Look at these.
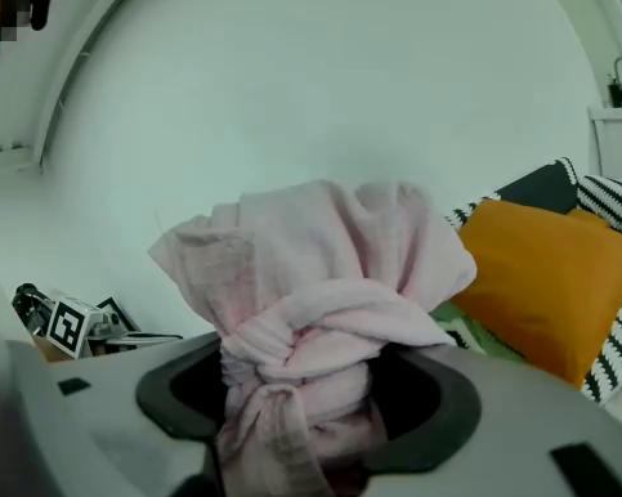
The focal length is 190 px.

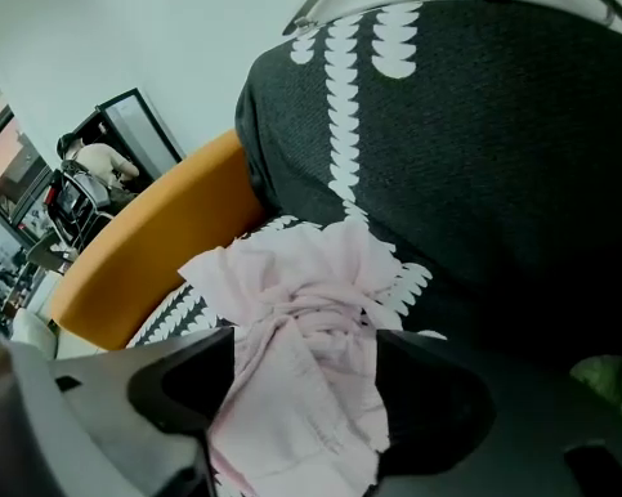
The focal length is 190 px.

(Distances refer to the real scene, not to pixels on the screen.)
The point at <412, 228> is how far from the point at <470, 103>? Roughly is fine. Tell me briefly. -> Estimated: 15 cm.
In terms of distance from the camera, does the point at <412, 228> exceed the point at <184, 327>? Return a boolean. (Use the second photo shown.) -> false
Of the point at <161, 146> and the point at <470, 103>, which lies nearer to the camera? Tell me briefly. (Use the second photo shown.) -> Should be the point at <470, 103>.
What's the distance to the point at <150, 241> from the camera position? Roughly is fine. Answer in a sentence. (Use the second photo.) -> Its depth is about 29 cm.
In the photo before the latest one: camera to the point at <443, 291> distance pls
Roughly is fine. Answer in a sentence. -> It's 9 cm away.
